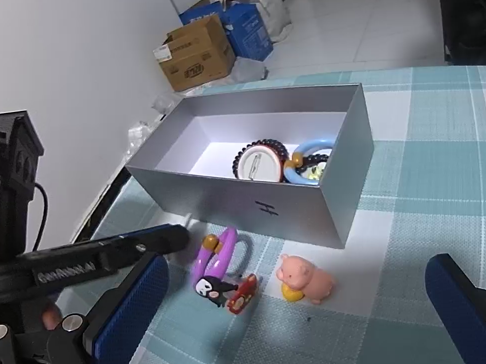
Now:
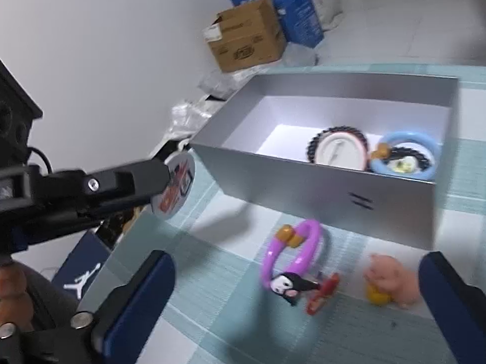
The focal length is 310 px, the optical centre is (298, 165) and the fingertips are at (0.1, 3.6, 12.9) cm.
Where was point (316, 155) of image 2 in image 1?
[239, 169]
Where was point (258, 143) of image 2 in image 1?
[192, 161]
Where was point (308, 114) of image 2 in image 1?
[235, 131]
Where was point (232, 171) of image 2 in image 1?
[167, 189]
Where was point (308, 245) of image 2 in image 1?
[224, 250]
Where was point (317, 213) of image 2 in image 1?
[239, 222]
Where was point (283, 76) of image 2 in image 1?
[209, 98]
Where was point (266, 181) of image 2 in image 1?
[194, 197]
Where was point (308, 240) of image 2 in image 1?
[224, 246]
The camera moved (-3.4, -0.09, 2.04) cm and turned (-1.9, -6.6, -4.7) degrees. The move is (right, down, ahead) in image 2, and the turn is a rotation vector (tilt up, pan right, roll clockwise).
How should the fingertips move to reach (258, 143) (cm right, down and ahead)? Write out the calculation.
Same point in image 1: (192, 161)
Lens distortion: too large to triangulate
Depth by eye ≈ 29.5 cm
Right of the camera = (x - centre x) × depth / focal length = (258 - 298) × 29.5 / 310 = -3.8 cm
Down from the camera = (y - centre y) × depth / focal length = (143 - 165) × 29.5 / 310 = -2.1 cm
From the fingertips = (right, down, depth) - fingertips = (-3.8, -2.1, 29.5) - (0.1, 3.6, 12.9) = (-3.9, -5.7, 16.6) cm
Between the fingers? no
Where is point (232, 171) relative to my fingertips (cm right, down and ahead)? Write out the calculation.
Same point in image 1: (167, 189)
Lens distortion: too large to triangulate
Depth by eye ≈ 22.2 cm
Right of the camera = (x - centre x) × depth / focal length = (232 - 298) × 22.2 / 310 = -4.7 cm
Down from the camera = (y - centre y) × depth / focal length = (171 - 165) × 22.2 / 310 = 0.4 cm
From the fingertips = (right, down, depth) - fingertips = (-4.7, 0.4, 22.2) - (0.1, 3.6, 12.9) = (-4.8, -3.2, 9.3) cm
Between the fingers? no
